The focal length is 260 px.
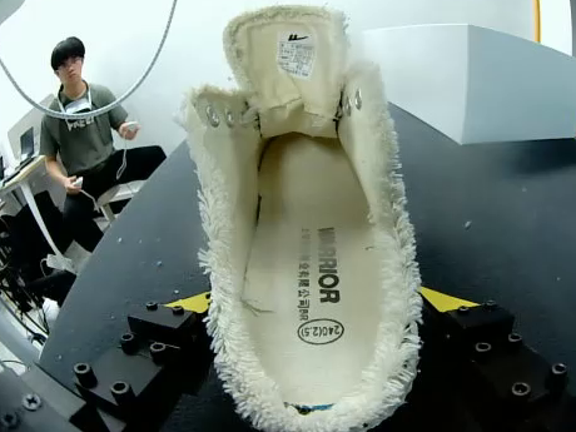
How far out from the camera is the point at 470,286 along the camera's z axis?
0.114m

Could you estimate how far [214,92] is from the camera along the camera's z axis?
0.382 feet

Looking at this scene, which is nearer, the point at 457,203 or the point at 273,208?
the point at 273,208

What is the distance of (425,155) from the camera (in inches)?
9.39

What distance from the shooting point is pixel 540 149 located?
21.4 cm

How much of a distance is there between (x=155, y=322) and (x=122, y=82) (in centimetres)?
186.8

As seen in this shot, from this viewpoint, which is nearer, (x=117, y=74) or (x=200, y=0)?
(x=200, y=0)

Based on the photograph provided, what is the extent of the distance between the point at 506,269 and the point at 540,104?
28.5 centimetres

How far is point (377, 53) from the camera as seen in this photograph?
1.378 feet

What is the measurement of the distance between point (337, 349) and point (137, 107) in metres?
1.850

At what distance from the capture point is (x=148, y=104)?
142.8 centimetres

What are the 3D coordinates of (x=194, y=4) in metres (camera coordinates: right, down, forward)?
(-0.582, -1.163, 1.069)

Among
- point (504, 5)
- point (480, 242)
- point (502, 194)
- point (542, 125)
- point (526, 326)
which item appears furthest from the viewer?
point (504, 5)

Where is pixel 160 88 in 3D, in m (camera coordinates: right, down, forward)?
(-0.818, -0.764, 1.371)

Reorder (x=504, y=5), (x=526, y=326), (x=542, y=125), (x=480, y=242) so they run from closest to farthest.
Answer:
(x=526, y=326) → (x=480, y=242) → (x=542, y=125) → (x=504, y=5)

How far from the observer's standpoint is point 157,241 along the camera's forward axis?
0.641 ft

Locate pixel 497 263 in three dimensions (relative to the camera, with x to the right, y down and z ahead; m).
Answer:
(0.122, 0.031, 0.119)

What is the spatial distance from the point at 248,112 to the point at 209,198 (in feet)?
0.222

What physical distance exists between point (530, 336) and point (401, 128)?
29.4 centimetres

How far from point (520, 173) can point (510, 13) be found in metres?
1.831

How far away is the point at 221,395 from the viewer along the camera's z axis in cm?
9.6

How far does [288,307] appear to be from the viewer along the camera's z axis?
0.101 metres

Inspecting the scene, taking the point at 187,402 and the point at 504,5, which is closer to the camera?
the point at 187,402
